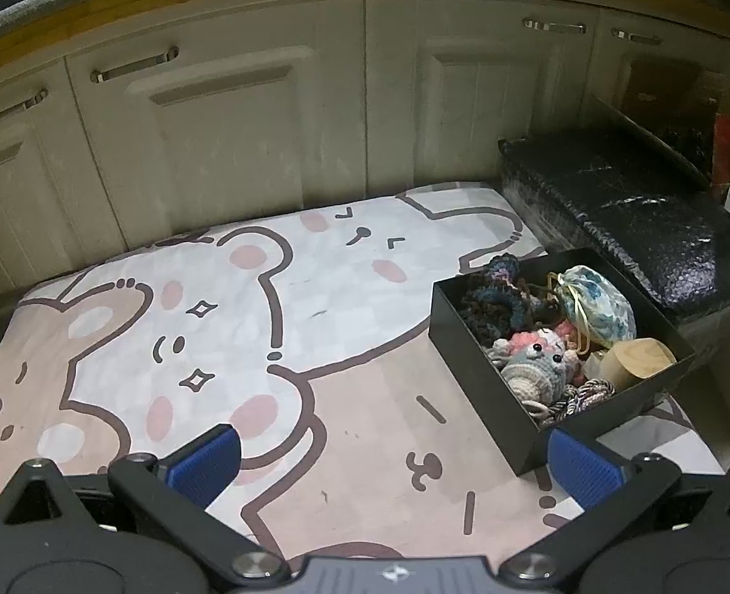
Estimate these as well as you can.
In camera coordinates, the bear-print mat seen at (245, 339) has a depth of 46 centimeters.
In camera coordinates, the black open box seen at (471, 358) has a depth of 37 centimeters.
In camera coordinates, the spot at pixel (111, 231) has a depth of 56 centimeters.
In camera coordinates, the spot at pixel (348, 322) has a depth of 48 centimeters.
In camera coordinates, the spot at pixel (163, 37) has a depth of 42 centimeters.
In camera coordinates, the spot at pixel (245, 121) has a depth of 52 centimeters.
